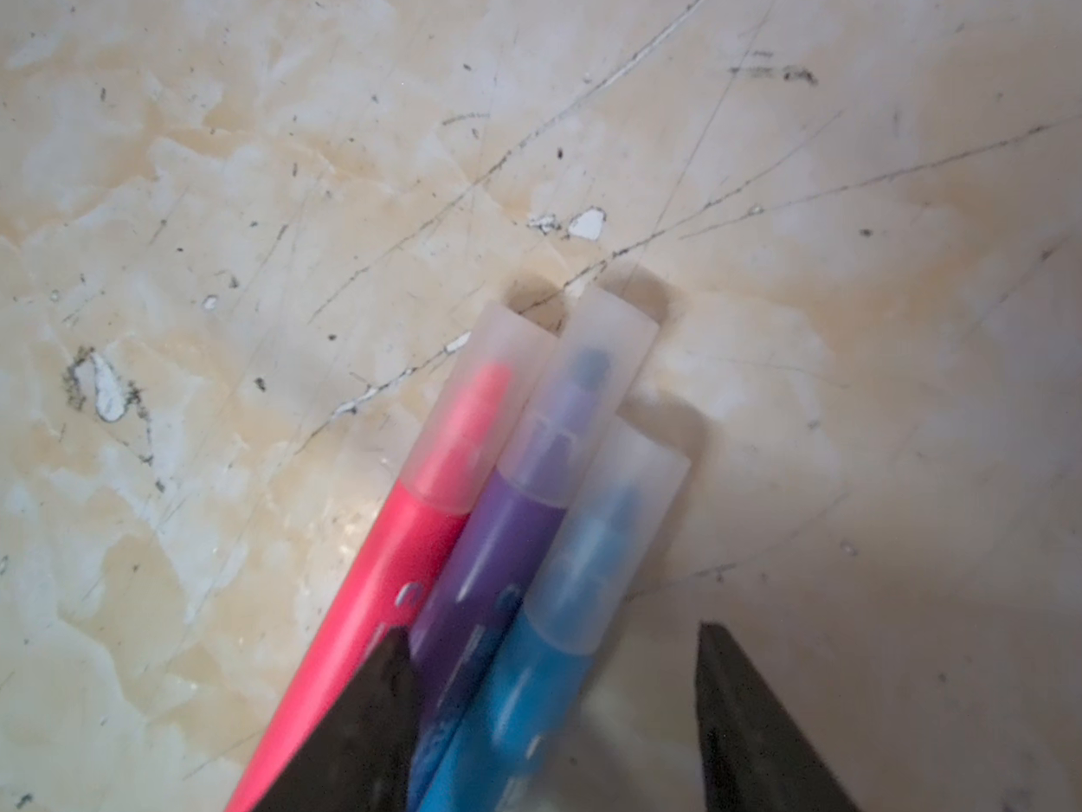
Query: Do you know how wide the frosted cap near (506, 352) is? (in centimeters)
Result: about 1.5 centimeters
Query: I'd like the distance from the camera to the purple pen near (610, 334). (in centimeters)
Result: about 10.9 centimeters
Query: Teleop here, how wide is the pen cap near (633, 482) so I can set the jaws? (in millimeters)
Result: about 15 millimeters
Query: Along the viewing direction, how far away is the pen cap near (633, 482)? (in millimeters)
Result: about 103 millimeters
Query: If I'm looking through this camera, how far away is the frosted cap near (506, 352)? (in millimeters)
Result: about 110 millimeters
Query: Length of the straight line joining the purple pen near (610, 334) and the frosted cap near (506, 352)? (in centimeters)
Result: about 2.0 centimeters
